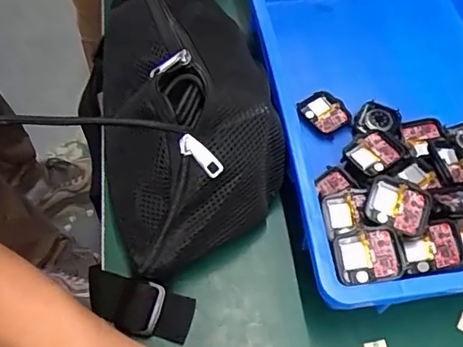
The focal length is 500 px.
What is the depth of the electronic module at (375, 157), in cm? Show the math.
Edges: (349, 172), (396, 139)
Actual span ≈ 4.8 cm
Span in pixels = √((396 - 349)² + (172 - 139)²) = 57 px
Distance from the camera = focal length · actual span / span in pixels = 500 · 4.8 / 57 = 42.1 cm
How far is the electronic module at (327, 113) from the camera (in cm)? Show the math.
Edges: (312, 94), (336, 132)
Actual span ≈ 4.2 cm
Span in pixels = √((336 - 312)² + (132 - 94)²) = 45 px
Distance from the camera = focal length · actual span / span in pixels = 500 · 4.2 / 45 = 46.7 cm
